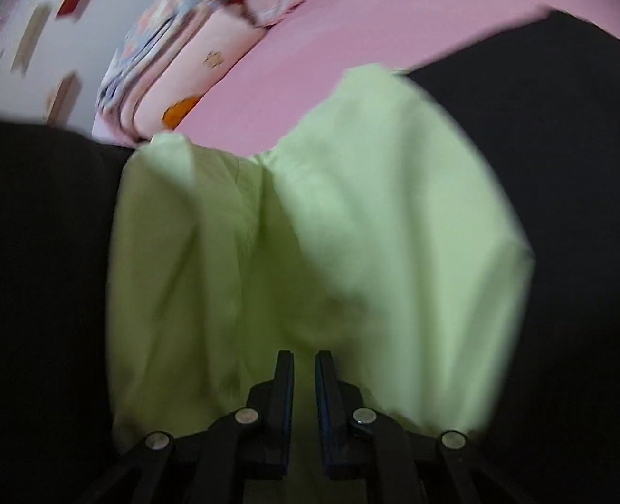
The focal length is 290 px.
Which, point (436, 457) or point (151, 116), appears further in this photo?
point (151, 116)

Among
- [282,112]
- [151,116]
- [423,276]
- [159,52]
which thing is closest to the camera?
[423,276]

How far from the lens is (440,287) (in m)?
0.105

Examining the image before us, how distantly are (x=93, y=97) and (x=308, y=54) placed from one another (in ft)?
5.973

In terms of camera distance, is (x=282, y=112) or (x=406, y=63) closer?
(x=406, y=63)

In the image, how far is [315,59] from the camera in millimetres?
364

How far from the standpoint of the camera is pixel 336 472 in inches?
2.20

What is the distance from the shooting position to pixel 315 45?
403 millimetres

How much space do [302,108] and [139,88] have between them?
97.4 cm

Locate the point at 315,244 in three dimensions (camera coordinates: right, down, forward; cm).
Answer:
(0.3, -0.4, 15.0)

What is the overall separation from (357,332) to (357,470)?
0.222 feet

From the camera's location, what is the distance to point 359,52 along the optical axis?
0.283 metres

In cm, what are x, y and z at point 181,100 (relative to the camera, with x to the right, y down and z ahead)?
(-47.6, -58.9, 92.3)

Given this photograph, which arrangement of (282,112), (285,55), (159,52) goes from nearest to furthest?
(282,112) < (285,55) < (159,52)

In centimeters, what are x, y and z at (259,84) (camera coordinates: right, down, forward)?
(-9.5, -32.5, 49.1)

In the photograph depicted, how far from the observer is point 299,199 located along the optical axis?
171mm

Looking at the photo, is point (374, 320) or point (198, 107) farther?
point (198, 107)

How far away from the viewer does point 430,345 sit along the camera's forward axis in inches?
3.90

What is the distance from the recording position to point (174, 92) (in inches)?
35.18

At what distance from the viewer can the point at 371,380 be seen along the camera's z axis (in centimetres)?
10.9

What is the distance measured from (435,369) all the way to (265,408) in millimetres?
63

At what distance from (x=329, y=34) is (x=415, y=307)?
479mm

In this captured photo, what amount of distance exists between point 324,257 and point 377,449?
0.324 ft
